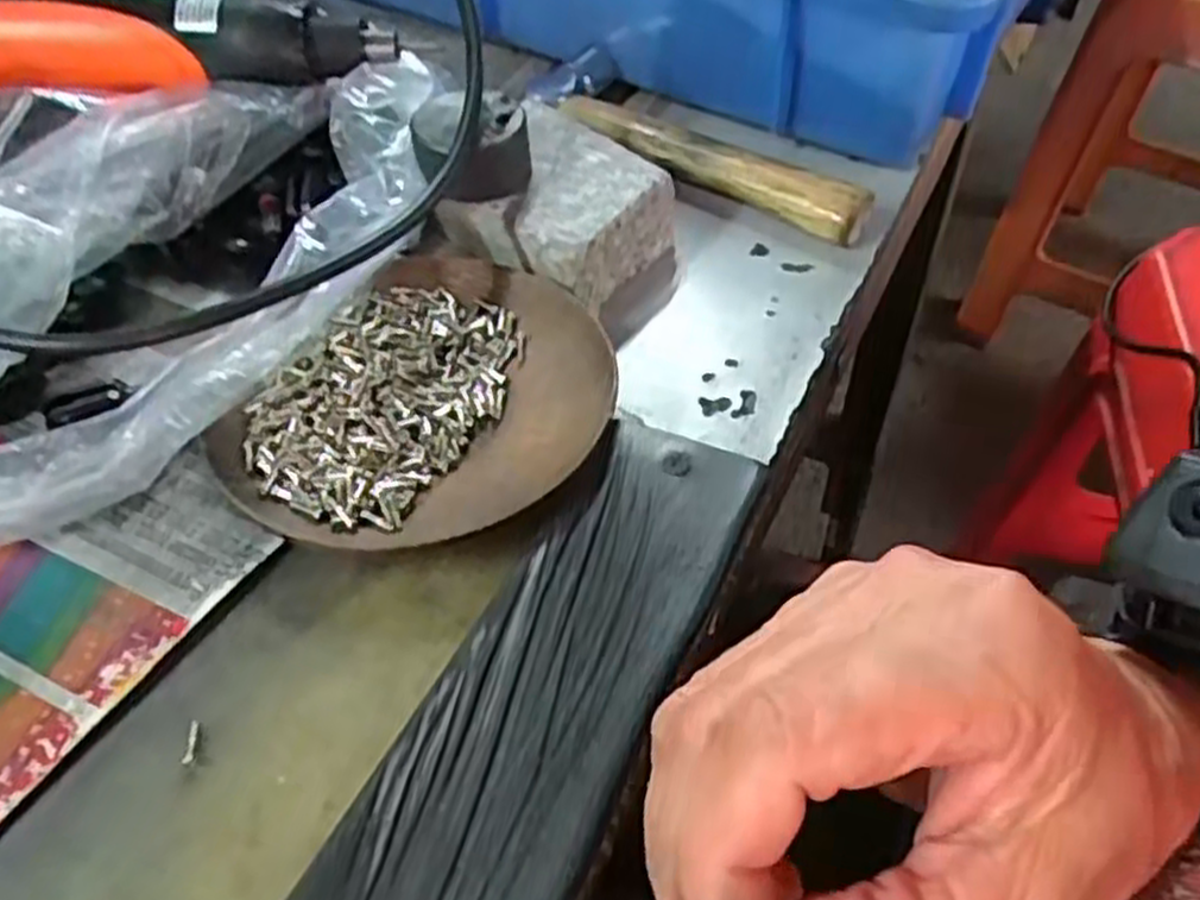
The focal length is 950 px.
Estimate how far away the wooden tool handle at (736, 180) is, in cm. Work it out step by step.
Endpoints: (561, 107), (869, 214)
Real size ≈ 12.7 cm
Size in the image = sqrt((869 - 561)^2 + (214 - 107)^2) = 326 px
Distance from the camera = focal length * real size / size in the image = 950 * 12.7 / 326 = 37.0 cm
